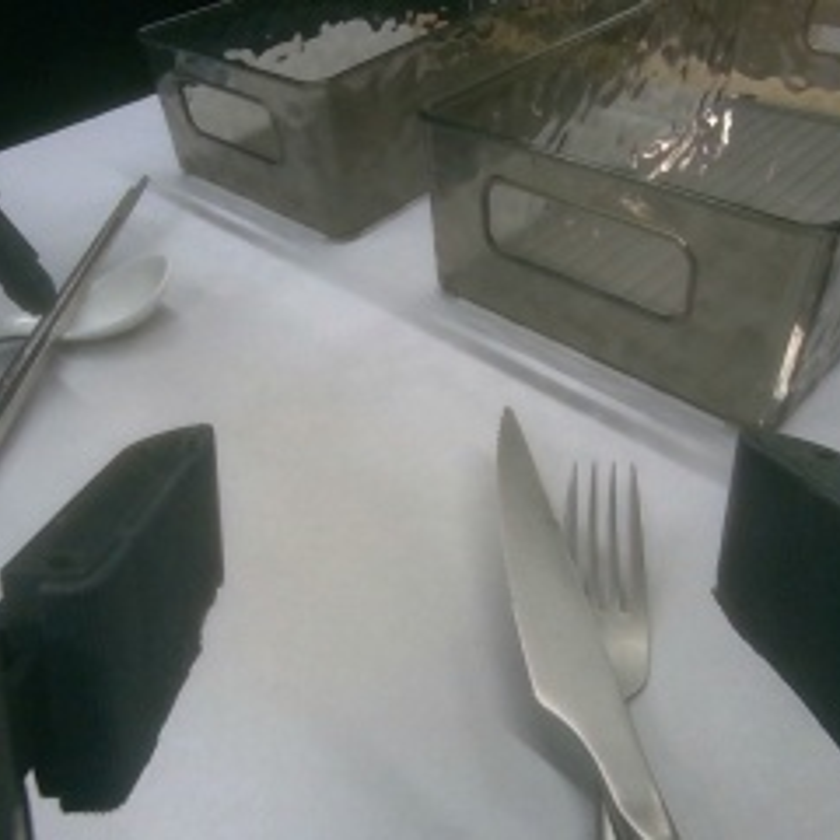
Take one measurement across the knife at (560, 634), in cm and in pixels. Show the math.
Real size ≈ 2.1 cm
Endpoints: (521, 649), (597, 621)
Apparent size = sqrt((597 - 521)^2 + (649 - 621)^2) = 81 px
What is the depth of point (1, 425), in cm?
28.8
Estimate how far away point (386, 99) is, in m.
0.342
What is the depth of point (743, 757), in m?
0.174
